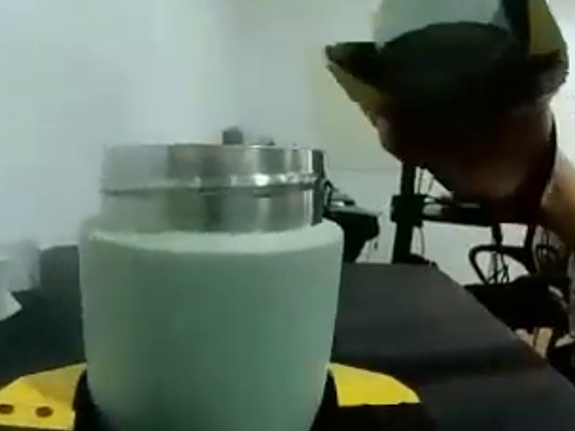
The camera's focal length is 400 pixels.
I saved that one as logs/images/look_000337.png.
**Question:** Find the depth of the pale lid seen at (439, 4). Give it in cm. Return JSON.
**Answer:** {"answer_cm": 11.1}

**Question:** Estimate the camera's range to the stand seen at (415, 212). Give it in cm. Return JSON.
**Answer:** {"answer_cm": 84.8}

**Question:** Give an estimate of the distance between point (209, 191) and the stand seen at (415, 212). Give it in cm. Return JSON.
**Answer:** {"answer_cm": 83.5}

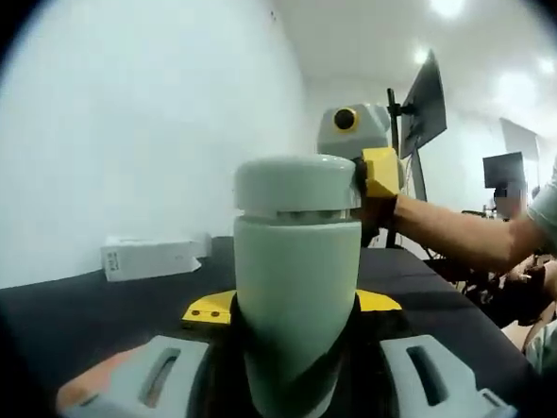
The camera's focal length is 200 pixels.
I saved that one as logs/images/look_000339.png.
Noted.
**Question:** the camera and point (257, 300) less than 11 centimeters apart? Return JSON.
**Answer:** {"answer": true}

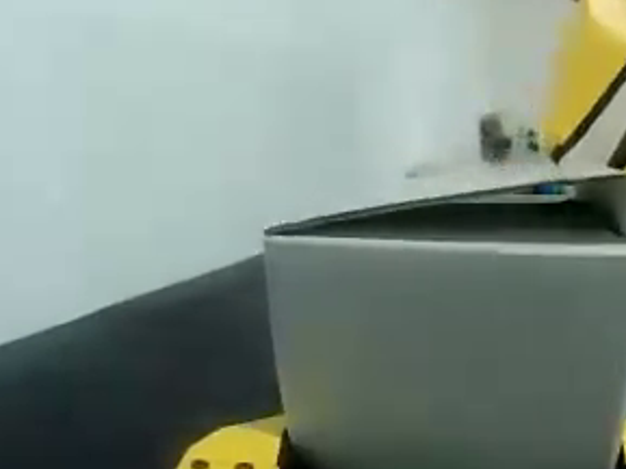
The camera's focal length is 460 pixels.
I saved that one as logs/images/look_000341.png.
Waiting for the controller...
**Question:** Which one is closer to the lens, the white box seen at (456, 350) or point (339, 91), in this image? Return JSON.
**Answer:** {"answer": "white box seen at (456, 350)"}

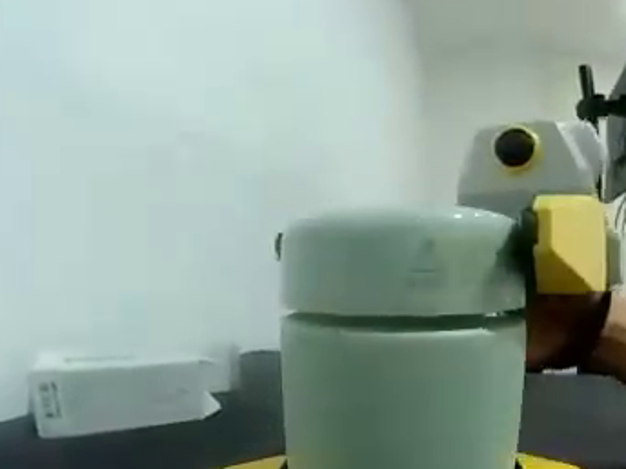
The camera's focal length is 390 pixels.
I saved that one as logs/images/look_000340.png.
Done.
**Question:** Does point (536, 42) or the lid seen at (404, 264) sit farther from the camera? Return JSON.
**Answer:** {"answer": "point (536, 42)"}

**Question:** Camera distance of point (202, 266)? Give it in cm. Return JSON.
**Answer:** {"answer_cm": 62.2}

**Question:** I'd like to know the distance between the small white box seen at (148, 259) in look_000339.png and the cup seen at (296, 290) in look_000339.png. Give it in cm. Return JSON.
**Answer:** {"answer_cm": 33.3}

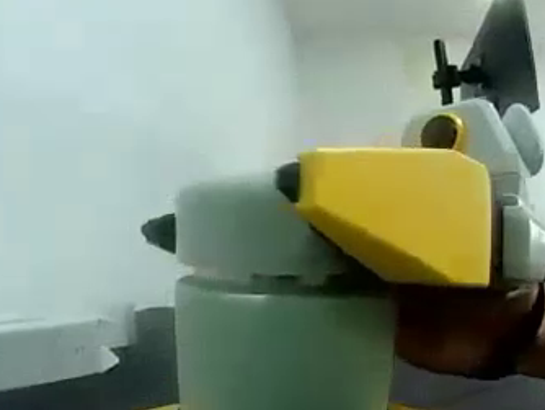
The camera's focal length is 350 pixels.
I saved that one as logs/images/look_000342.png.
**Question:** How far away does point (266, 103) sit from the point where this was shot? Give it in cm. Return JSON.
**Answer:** {"answer_cm": 169.0}

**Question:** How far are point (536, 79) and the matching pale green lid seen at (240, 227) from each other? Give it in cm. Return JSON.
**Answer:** {"answer_cm": 69.6}

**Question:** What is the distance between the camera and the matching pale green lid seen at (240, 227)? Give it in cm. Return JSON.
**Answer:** {"answer_cm": 6.7}

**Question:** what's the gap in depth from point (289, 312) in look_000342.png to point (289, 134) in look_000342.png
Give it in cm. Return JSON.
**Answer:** {"answer_cm": 210.6}

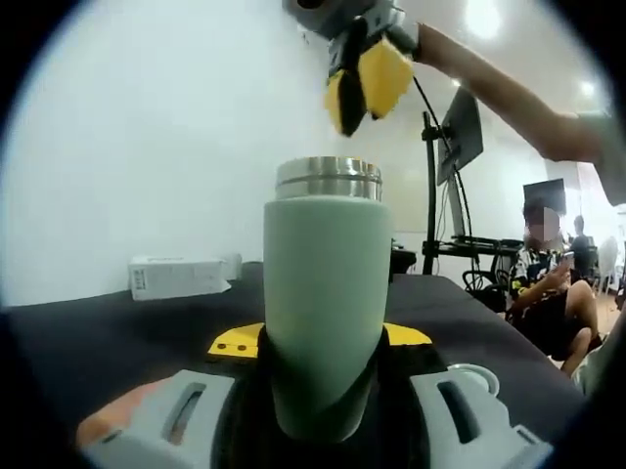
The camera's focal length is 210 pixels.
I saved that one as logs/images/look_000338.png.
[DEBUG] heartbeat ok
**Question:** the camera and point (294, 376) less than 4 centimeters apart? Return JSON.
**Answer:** {"answer": false}

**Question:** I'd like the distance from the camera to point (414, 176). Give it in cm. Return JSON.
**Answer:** {"answer_cm": 216.9}

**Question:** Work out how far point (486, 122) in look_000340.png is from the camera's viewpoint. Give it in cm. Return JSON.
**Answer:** {"answer_cm": 224.1}

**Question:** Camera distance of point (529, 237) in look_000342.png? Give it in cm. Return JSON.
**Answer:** {"answer_cm": 7.8}

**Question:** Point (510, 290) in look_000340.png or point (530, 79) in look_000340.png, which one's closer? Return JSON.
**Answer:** {"answer": "point (510, 290) in look_000340.png"}

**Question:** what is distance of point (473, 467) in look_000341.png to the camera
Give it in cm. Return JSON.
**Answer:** {"answer_cm": 7.6}

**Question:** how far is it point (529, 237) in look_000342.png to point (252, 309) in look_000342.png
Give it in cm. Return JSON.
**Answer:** {"answer_cm": 7.9}

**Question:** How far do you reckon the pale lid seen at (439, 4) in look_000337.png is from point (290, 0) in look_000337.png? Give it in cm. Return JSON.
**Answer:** {"answer_cm": 247.3}

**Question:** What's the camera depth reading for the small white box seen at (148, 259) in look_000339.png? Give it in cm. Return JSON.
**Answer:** {"answer_cm": 29.4}

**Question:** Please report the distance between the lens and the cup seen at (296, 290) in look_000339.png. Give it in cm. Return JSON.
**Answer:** {"answer_cm": 7.0}

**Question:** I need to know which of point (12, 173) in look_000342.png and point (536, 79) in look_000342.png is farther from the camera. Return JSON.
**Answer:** {"answer": "point (536, 79) in look_000342.png"}

